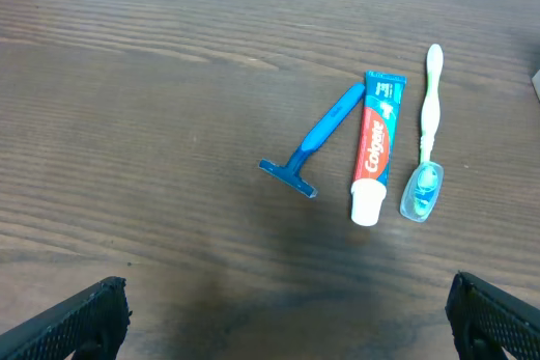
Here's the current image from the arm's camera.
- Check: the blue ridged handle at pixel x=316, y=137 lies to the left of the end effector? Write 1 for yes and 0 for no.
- 0
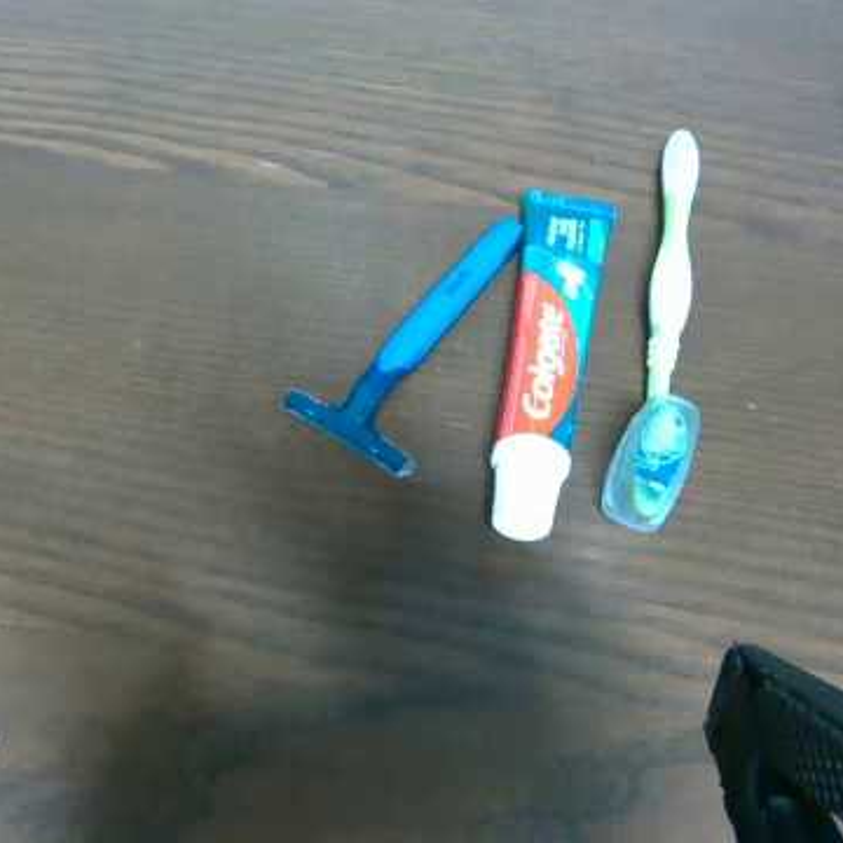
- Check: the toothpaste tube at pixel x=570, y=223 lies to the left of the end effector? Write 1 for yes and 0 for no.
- 0
